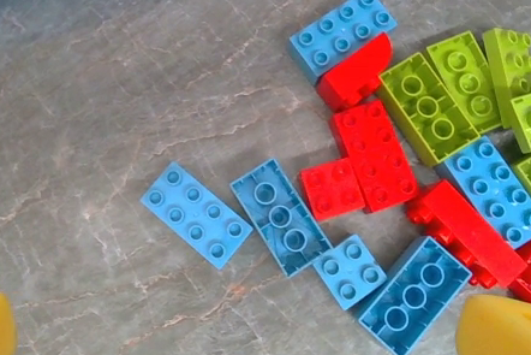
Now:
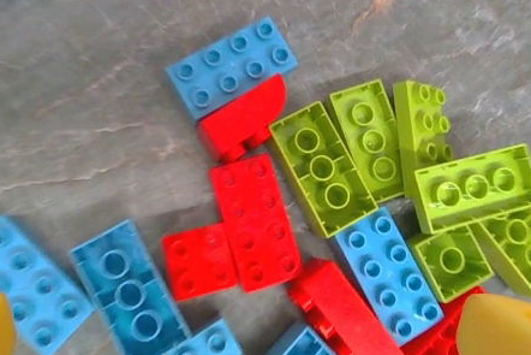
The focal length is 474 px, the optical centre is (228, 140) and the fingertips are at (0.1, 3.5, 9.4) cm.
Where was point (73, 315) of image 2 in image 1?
[238, 234]
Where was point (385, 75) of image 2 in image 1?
[473, 28]
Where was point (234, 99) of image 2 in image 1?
[347, 57]
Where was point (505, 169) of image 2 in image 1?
out of view
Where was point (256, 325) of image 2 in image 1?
[381, 243]
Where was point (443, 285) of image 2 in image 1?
out of view
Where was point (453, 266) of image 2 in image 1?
out of view
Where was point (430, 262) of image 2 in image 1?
out of view
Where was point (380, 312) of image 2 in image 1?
[491, 222]
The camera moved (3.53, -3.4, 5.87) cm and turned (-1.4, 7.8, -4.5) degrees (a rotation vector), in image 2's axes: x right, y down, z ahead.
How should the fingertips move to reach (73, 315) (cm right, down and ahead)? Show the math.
In image 1: (238, 234)
Lens distortion: small
Corrected for the turn = (238, 234) rotated by (1.4, -7.8, 4.5) degrees = (166, 221)
Shift in y = 221 − 315 = -94 px
Pixels from centre = 221 − 140 = 81 px
Depth = (focal length × move down − pixels from centre × move ahead) / shift = (474 × (-3.4) − 81 × 5.87) / (-94) = (-1611.6 − 475.47) / (-94) = -2087.07 / (-94) = 22.2 cm
Right of the camera = (x − centre x) × depth / focal length = (73 − 228) × 22.2 / 474 = -7.3 cm
Down from the camera = (y − centre y) × depth / focal length = (315 − 140) × 22.2 / 474 = 8.2 cm
Offset = (right, down, depth) − fingertips = (-7.3, 8.2, 22.2) − (0.1, 3.5, 9.4) = (-7.4, 4.7, 12.8) cm
Between the fingers? no
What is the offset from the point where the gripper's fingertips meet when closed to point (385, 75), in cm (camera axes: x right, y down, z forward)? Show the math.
In image 1: (473, 28)
Lens distortion: small
Corrected for the turn = (473, 28) rotated by (1.4, -7.8, 4.5) degrees = (405, 39)
Shift in y = 39 − 75 = -36 px
Pixels from centre = 39 − 140 = -101 px
Depth = (focal length × move down − pixels from centre × move ahead) / shift = (474 × (-3.4) − (-101) × 5.87) / (-36) = (-1611.6 − (-592.87)) / (-36) = -1018.73 / (-36) = 28.3 cm
Right of the camera = (x − centre x) × depth / focal length = (385 − 228) × 28.3 / 474 = 9.4 cm
Down from the camera = (y − centre y) × depth / focal length = (75 − 140) × 28.3 / 474 = -3.9 cm
Offset = (right, down, depth) − fingertips = (9.4, -3.9, 28.3) − (0.1, 3.5, 9.4) = (9.3, -7.4, 18.9) cm
Between the fingers? no
